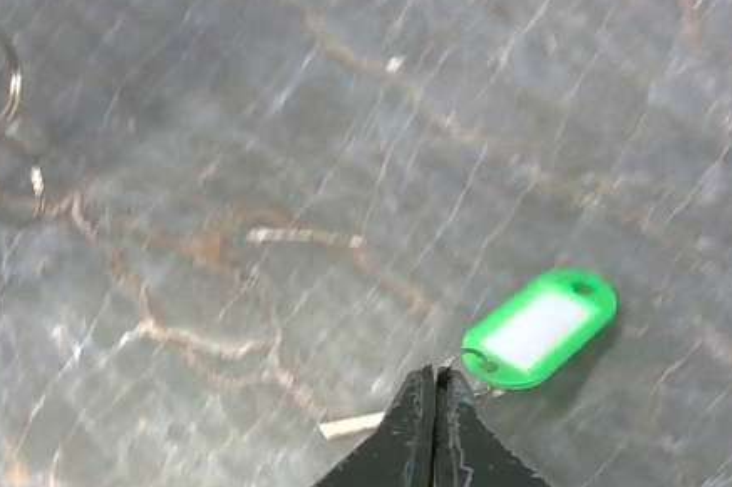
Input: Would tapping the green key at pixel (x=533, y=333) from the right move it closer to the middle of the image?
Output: yes
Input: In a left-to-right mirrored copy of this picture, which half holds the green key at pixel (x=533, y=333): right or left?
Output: left
